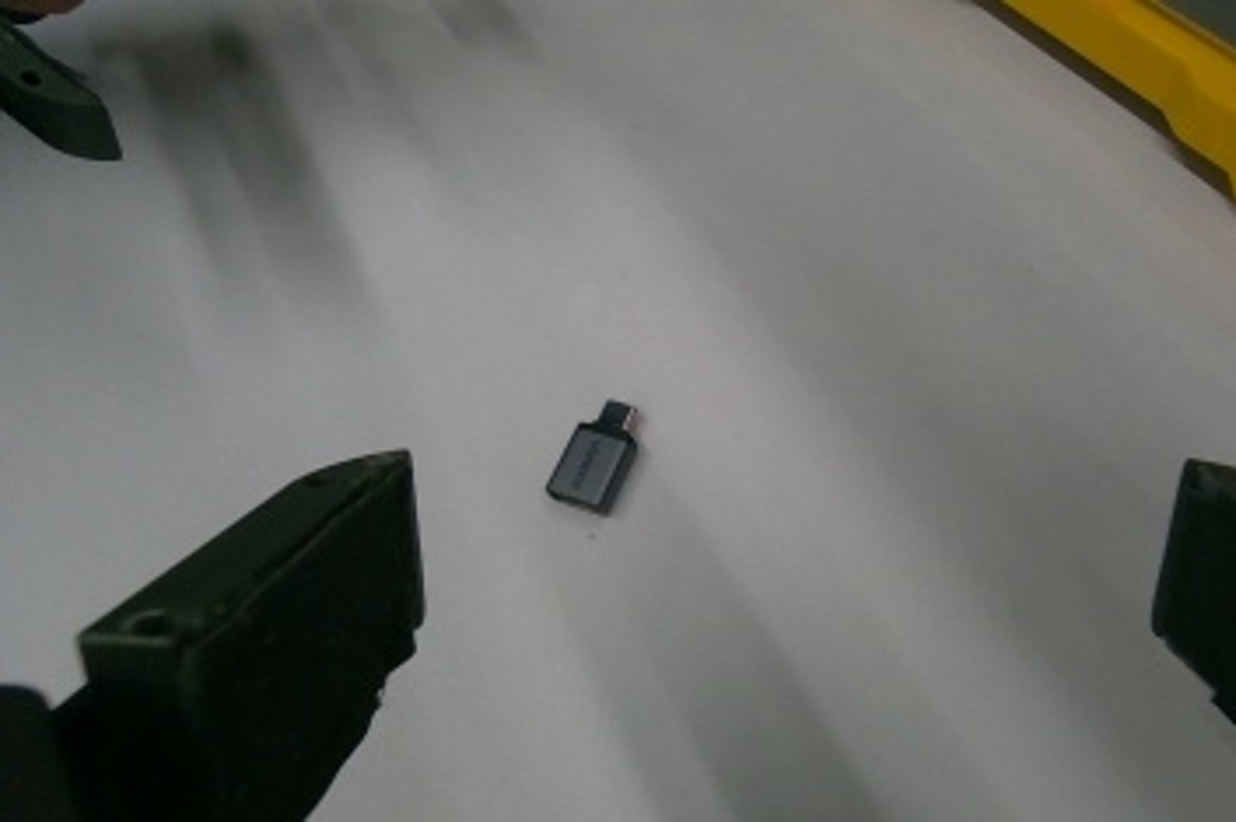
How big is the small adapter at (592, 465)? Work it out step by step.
Actual size ≈ 2.7 cm
Edges: (575, 504), (622, 402)
Size in pixels = sqrt((622 - 575)^2 + (504 - 402)^2) = 112 px
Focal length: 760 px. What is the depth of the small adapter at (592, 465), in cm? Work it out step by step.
Depth = focal length * actual size / size in pixels = 760 * 2.7 / 112 = 18.3 cm
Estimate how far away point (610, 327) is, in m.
0.20
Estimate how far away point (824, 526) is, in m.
0.17
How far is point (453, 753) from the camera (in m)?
0.15
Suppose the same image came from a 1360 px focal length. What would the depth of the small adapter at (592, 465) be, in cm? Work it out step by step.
Depth = focal length * actual size / size in pixels = 1360 * 2.7 / 112 = 32.8 cm
